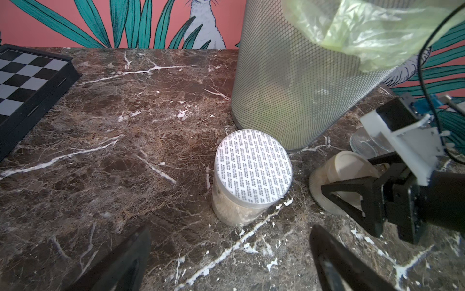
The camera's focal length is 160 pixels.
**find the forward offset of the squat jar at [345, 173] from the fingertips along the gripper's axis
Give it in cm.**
About 13.0 cm, forward only.

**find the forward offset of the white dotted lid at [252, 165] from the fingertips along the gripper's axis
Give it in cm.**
About 7.7 cm, forward only.

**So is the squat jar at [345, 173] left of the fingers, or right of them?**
The answer is right.

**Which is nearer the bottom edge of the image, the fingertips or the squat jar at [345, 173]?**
The fingertips are closer to the bottom edge than the squat jar at [345, 173].

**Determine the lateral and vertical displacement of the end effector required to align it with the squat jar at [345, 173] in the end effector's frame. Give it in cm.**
You'd move 17.1 cm to the right and 5.9 cm down.

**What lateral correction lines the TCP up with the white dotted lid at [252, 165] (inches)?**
My estimate is 1.0 in to the right.

